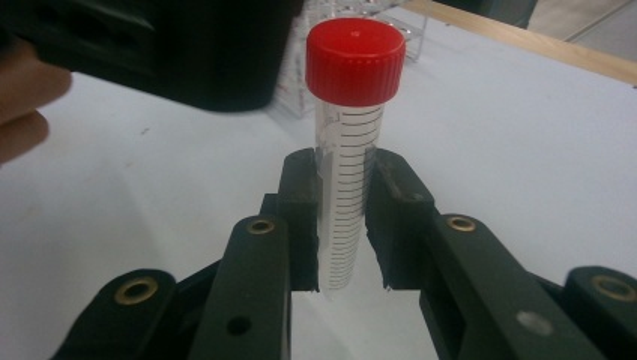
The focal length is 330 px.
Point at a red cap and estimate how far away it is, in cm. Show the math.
Pixel: (355, 45)
Endpoints: (307, 62), (403, 62)
Size in the image = 403 - 307 = 96 px
Physical size: about 1.7 cm
Distance = focal length * physical size / size in the image = 330 * 1.7 / 96 = 5.8 cm
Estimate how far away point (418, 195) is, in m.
0.074
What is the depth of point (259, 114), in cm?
29.0
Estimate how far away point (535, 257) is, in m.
0.188
